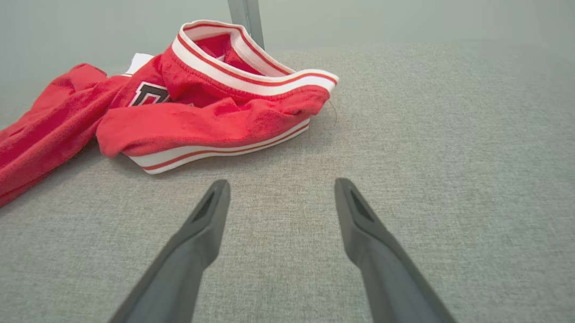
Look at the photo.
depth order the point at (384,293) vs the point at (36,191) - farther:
The point at (36,191).
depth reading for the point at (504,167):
7.3 in.
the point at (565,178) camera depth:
7.0 in.
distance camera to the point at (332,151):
8.0 in.
